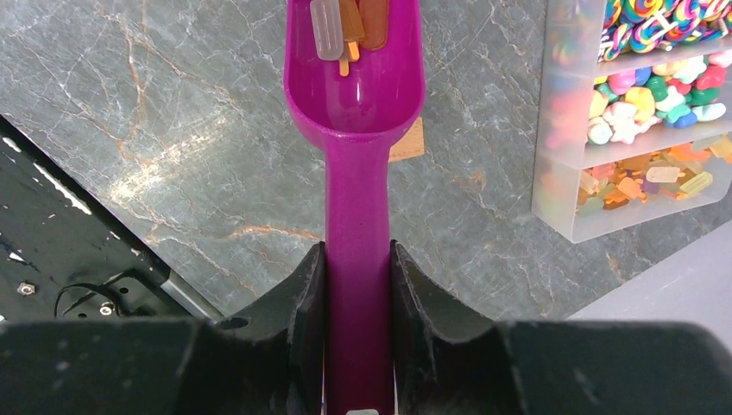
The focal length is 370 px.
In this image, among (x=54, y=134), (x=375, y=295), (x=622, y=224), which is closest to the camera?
(x=375, y=295)

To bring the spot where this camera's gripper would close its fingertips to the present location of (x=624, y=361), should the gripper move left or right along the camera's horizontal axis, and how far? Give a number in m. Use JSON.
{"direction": "right", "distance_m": 0.024}

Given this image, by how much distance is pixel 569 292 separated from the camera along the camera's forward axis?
452mm

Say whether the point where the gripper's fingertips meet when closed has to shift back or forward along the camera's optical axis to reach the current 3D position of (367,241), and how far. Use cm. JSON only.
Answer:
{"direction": "back", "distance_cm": 2.5}

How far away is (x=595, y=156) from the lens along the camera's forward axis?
312 mm

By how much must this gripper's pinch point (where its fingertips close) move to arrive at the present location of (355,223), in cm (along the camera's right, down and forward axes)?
(-0.1, -1.2, -2.4)

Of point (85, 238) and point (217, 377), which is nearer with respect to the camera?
point (217, 377)

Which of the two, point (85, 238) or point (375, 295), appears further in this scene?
point (85, 238)

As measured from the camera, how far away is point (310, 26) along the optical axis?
169 millimetres

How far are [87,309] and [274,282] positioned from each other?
0.485ft

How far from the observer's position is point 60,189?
0.857 ft

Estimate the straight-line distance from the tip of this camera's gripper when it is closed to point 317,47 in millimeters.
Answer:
94

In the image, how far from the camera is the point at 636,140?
0.324 meters

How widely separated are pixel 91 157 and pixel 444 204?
28.2 centimetres

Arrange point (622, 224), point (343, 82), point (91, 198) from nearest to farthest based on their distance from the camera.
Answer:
point (343, 82) < point (91, 198) < point (622, 224)

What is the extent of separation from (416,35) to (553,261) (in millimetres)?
351

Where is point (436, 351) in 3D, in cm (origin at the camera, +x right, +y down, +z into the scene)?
(1.0, 2.0, 5.2)

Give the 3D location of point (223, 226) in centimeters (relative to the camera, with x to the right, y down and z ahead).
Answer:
(-11.5, 1.4, 30.4)

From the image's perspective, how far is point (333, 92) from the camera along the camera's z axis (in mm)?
171

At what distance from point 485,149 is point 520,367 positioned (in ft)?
1.052

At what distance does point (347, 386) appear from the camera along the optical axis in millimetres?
110

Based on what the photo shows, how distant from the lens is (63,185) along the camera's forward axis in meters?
0.261

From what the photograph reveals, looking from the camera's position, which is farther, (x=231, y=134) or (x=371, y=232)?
(x=231, y=134)

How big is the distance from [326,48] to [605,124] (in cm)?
26.6

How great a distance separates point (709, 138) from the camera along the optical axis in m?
0.332

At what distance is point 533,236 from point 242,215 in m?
0.294

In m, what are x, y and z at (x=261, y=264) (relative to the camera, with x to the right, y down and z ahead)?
(-0.090, 0.049, 0.329)
